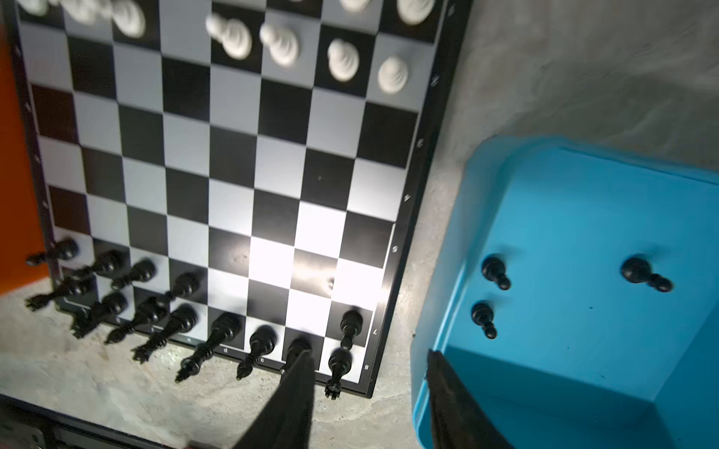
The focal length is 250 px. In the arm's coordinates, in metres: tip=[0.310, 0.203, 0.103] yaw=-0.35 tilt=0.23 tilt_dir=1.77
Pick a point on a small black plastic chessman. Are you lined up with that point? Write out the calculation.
Small black plastic chessman: pixel (298, 343)
Going straight down, the gripper lands at: (381, 265)
Gap right in the picture ≈ -0.064 m
Gap up in the picture ≈ -0.064 m
Picture right, in the arm's axes = (cos(yaw), sin(yaw)) = (cos(-0.35), sin(-0.35)) = (0.939, -0.343)
Picture up, in the arm's axes = (-sin(yaw), cos(yaw)) = (0.343, 0.939)
Move = gap right * picture right + gap up * picture up = -0.064 * (0.939, -0.343) + (-0.064) * (0.343, 0.939) = (-0.082, -0.038) m
Goal = tip + move = (0.310, 0.203) + (-0.082, -0.038) = (0.228, 0.165) m
Distance to move = sqrt((-0.082)^2 + (-0.038)^2) = 0.090 m
Lined up (within 0.02 m)? 0.090 >= 0.02, so no
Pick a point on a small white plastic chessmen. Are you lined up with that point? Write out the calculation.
Small white plastic chessmen: pixel (232, 36)
Going straight down, the gripper lands at: (381, 265)
Gap right in the picture ≈ -0.083 m
Gap up in the picture ≈ 0.127 m
Picture right, in the arm's axes = (cos(yaw), sin(yaw)) = (cos(-0.35), sin(-0.35)) = (0.939, -0.343)
Picture up, in the arm's axes = (-sin(yaw), cos(yaw)) = (0.343, 0.939)
Move = gap right * picture right + gap up * picture up = -0.083 * (0.939, -0.343) + 0.127 * (0.343, 0.939) = (-0.034, 0.148) m
Goal = tip + move = (0.310, 0.203) + (-0.034, 0.148) = (0.276, 0.351) m
Distance to move = sqrt((-0.034)^2 + 0.148^2) = 0.152 m
Lined up (within 0.02 m)? 0.152 >= 0.02, so no
